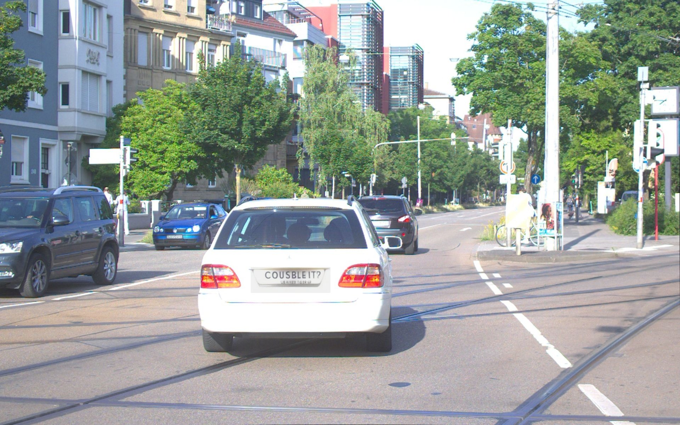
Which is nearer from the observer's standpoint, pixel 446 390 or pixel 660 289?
pixel 446 390

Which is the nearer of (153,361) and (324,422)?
(324,422)

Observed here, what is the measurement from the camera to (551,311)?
16.6 meters

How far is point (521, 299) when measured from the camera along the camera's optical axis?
18.9 metres

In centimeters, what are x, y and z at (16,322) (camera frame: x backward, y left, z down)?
(-1463, 387, 136)

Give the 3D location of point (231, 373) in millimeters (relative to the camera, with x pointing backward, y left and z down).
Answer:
(-10524, 922, 1422)

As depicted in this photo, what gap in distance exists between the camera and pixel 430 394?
956cm

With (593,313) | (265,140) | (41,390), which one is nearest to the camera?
(41,390)

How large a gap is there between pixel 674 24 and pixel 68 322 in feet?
161

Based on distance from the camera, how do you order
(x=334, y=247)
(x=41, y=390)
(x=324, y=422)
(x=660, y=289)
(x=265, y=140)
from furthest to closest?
1. (x=265, y=140)
2. (x=660, y=289)
3. (x=334, y=247)
4. (x=41, y=390)
5. (x=324, y=422)

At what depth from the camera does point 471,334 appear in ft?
44.6

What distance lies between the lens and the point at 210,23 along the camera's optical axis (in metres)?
77.3

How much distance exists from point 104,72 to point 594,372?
49.0 m

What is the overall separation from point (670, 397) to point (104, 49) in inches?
1996

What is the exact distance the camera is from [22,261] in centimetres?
1774

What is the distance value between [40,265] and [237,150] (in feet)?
119

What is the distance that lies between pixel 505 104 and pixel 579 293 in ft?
116

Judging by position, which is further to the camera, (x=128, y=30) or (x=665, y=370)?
(x=128, y=30)

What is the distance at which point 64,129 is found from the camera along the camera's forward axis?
181 ft

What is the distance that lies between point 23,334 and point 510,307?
708 cm

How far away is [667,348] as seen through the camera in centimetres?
1256

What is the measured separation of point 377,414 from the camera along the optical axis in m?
9.22

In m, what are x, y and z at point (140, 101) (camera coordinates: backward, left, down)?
(-71.96, 11.70, -6.28)
